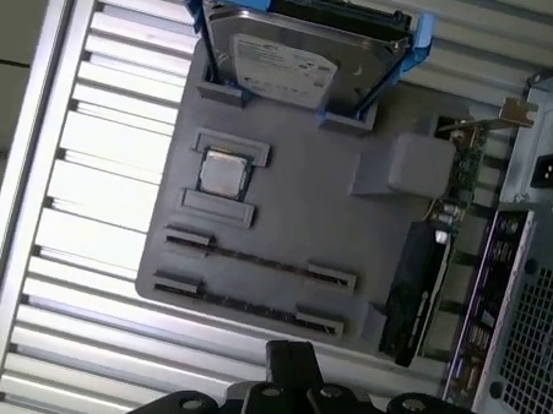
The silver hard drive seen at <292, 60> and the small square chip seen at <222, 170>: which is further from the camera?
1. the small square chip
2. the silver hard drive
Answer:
1
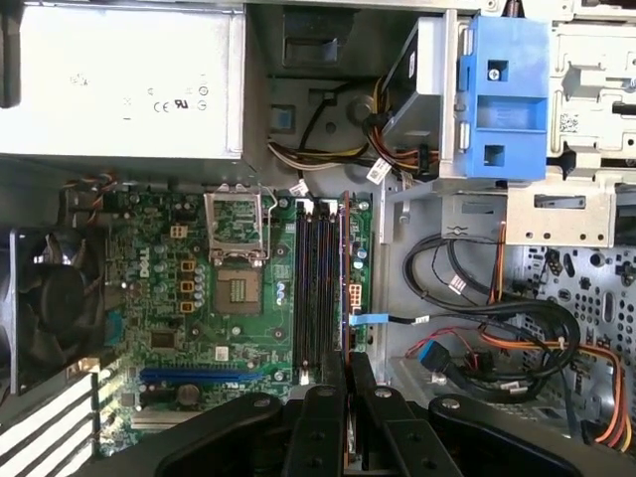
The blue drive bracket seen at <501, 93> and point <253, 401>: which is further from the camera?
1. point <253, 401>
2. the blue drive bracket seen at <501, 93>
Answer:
2
